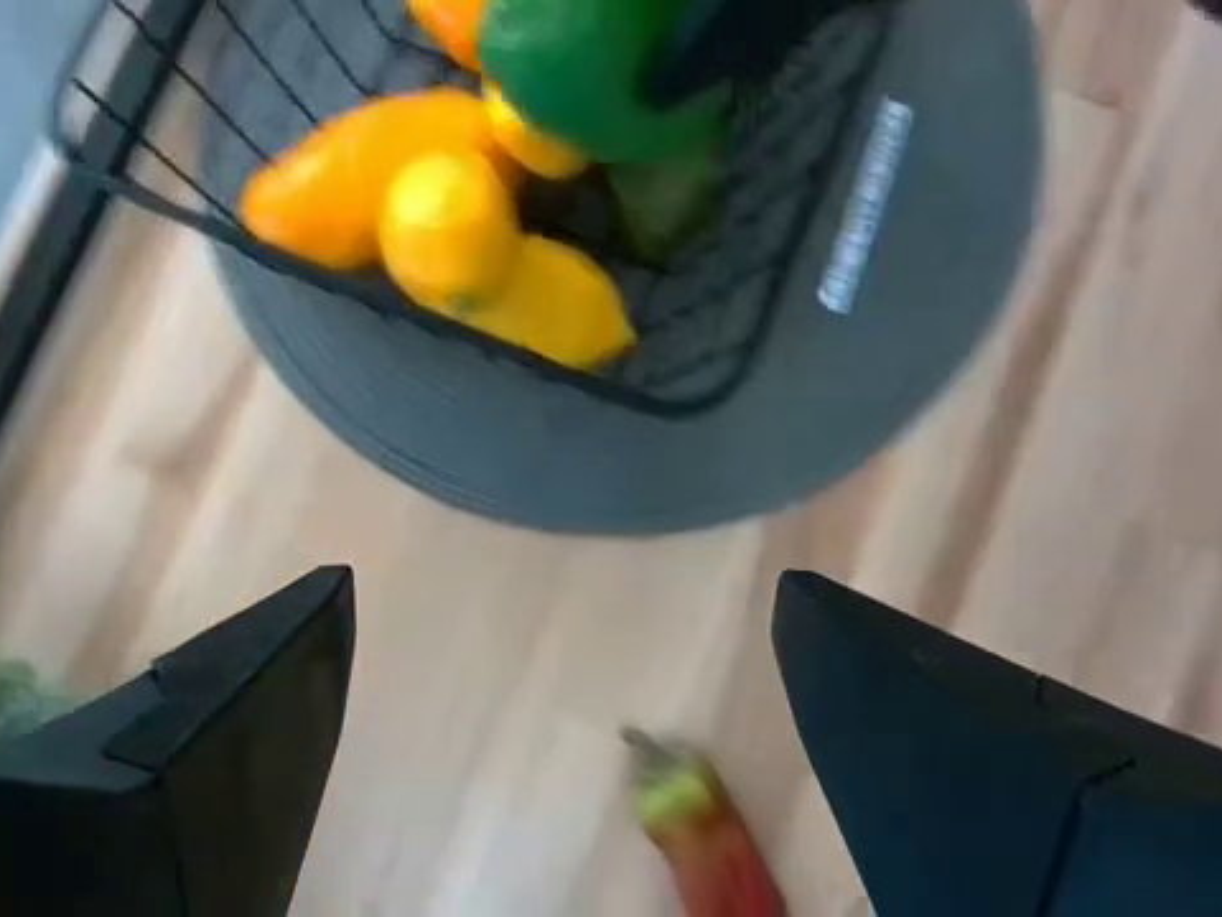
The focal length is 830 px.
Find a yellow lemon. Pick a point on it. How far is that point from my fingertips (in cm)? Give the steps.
Where the fingertips would meet: pixel (583, 610), depth: about 11.0 cm
Yellow lemon: pixel (543, 154), depth: about 29.8 cm
Forward = object depth - fingertip depth = 29.8 - 11.0 = 18.8 cm
Right of the fingertips: about 0.3 cm
Down from the fingertips: about -13.2 cm
Total distance = sqrt(forward^2 + right^2 + down^2) = sqrt(18.8^2 + 0.3^2 + (-13.2)^2) = 23.0 cm
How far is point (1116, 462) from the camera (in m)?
0.33
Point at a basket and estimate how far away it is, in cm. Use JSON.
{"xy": [266, 64], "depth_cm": 36.9}
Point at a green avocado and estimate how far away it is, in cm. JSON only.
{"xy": [566, 49], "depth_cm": 24.8}
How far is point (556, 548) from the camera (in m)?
0.34
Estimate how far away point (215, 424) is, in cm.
35.7
